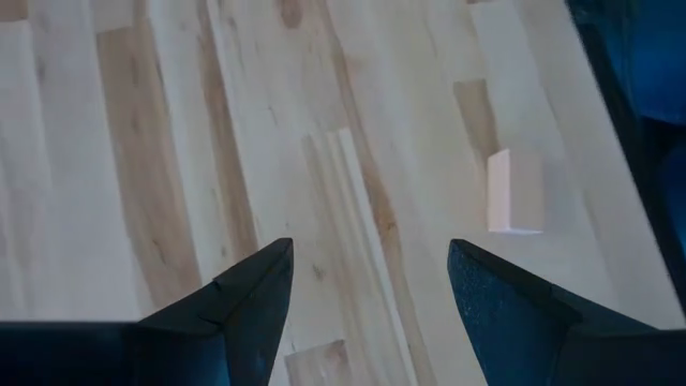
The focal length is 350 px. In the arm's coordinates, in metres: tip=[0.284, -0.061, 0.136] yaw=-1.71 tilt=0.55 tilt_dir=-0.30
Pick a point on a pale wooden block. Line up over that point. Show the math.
Pale wooden block: pixel (516, 171)
Where the gripper would land: (340, 261)
Error right in the image ≈ 0.123 m
Error up in the image ≈ 0.063 m
Image right, in the arm's axes = (cos(yaw), sin(yaw)) = (cos(-1.71), sin(-1.71)) = (-0.139, -0.990)
Image up, in the arm's axes = (-sin(yaw), cos(yaw)) = (0.990, -0.139)
Move = error right · image right + error up · image up = 0.123 · (-0.139, -0.990) + 0.063 · (0.990, -0.139) = (0.045, -0.131) m
Goal = tip + move = (0.284, -0.061) + (0.045, -0.131) = (0.329, -0.192) m
Length of the move = √(0.045² + (-0.131)²) = 0.139 m
Already lined up (within 0.02 m)? 0.139 ≥ 0.02, so no
